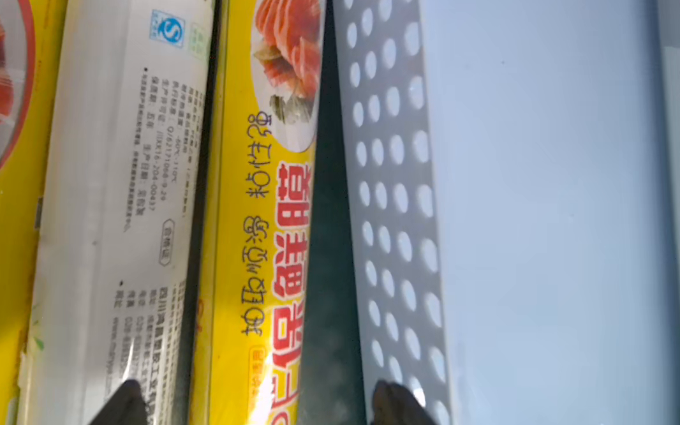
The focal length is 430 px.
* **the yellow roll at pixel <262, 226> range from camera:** 139 mm.
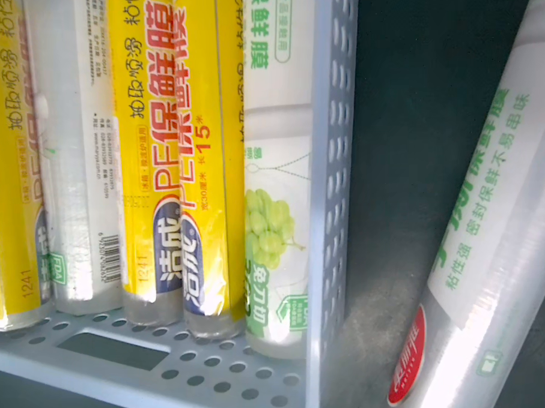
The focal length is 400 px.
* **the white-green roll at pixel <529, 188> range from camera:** 153 mm.
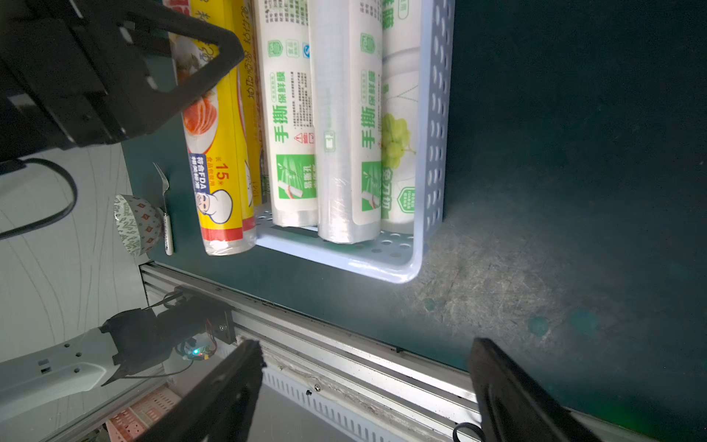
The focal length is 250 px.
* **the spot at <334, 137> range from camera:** 157 mm.
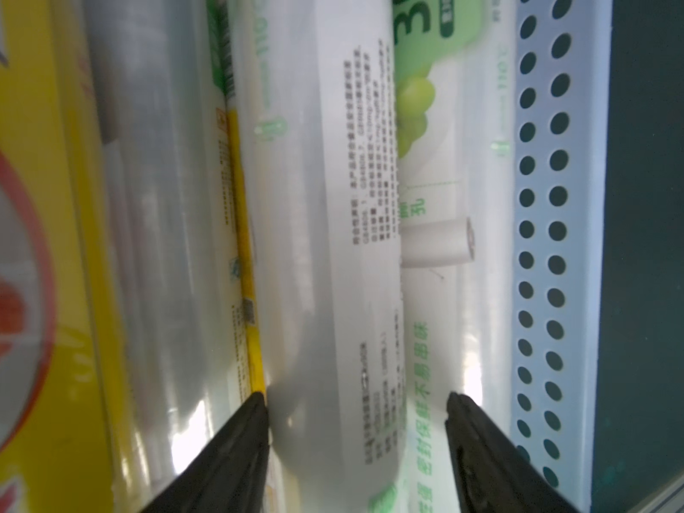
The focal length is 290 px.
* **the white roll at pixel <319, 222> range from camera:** 72 mm.
